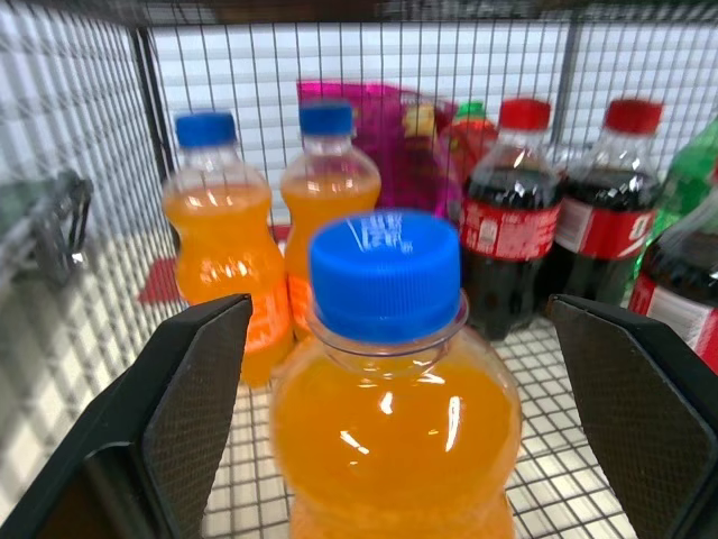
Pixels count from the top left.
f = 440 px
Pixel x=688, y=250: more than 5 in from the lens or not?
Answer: yes
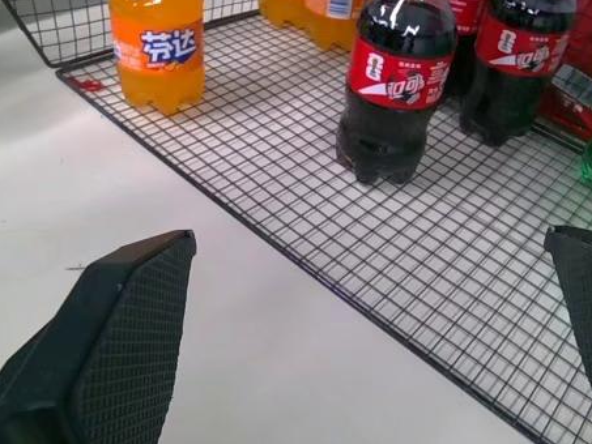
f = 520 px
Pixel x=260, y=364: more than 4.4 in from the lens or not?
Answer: yes
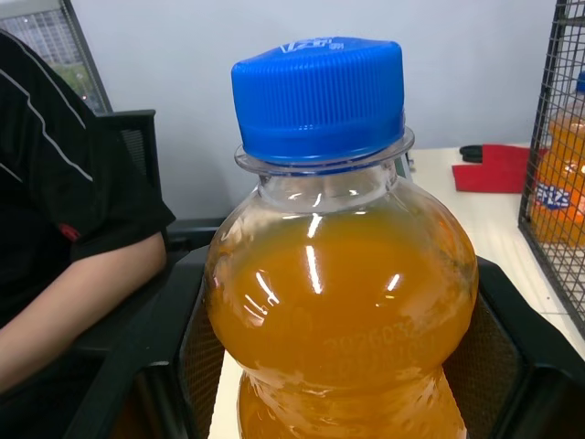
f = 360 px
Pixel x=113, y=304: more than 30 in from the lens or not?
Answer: no
